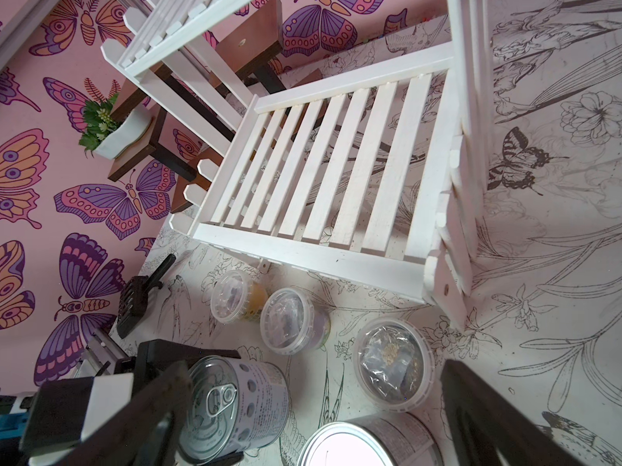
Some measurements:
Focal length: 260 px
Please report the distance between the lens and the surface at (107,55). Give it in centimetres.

Approx. 25.0 cm

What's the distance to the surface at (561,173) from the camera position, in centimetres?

Approx. 26.2 cm

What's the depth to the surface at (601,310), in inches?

Approx. 8.3 in

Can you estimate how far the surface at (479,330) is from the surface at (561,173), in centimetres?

Approx. 17.3 cm

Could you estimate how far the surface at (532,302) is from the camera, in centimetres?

Approx. 23.7 cm

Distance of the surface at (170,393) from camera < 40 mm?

No

